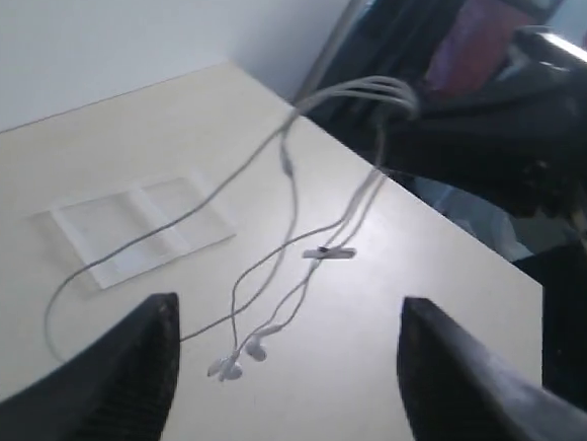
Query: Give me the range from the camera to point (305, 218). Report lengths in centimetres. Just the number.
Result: 70.2
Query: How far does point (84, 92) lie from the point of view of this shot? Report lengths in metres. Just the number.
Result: 0.636
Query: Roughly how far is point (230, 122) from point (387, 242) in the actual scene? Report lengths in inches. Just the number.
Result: 12.3
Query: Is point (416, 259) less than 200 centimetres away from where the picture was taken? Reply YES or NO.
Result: YES.
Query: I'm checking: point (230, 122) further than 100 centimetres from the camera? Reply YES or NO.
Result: NO.
